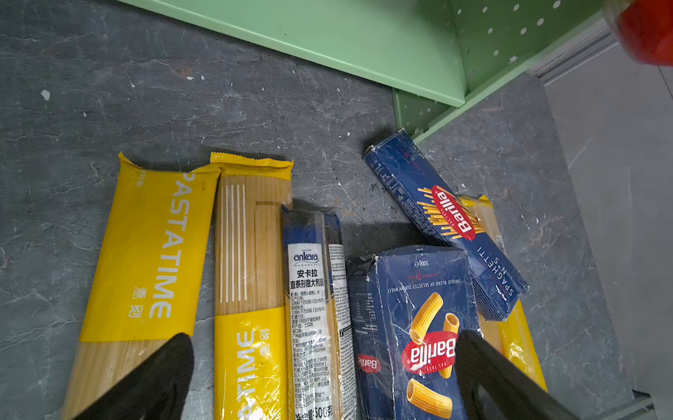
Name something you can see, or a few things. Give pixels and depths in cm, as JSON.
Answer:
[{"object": "PASTATIME pack", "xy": [251, 260], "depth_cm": 26.7}, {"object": "Barilla rigatoni box", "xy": [427, 342], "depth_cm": 29.5}, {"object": "Barilla spaghetti box", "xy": [444, 222], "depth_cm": 36.3}, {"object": "ankara pack", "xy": [311, 301], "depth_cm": 26.7}]

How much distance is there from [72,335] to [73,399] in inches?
1.93

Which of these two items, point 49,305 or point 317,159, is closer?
point 49,305

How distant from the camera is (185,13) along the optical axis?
194 millimetres

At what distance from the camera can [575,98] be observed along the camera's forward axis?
721 millimetres

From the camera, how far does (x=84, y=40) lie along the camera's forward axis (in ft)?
0.870

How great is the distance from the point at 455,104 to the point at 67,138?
0.413 metres

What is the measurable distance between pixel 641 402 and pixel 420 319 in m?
0.603

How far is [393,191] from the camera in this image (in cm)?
37.9

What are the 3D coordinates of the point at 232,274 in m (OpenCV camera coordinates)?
(-0.101, 0.057, 0.256)

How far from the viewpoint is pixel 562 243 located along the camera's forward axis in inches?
22.80

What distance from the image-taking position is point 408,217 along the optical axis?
406mm

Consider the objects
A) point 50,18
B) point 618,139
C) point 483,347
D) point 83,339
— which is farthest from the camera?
point 618,139

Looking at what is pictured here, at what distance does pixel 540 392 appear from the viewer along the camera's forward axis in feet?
0.231

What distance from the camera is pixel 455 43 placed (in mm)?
347

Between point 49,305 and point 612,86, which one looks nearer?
point 49,305

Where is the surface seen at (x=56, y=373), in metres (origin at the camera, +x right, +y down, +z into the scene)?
(-0.222, 0.121, 0.206)

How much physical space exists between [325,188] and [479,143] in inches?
14.12
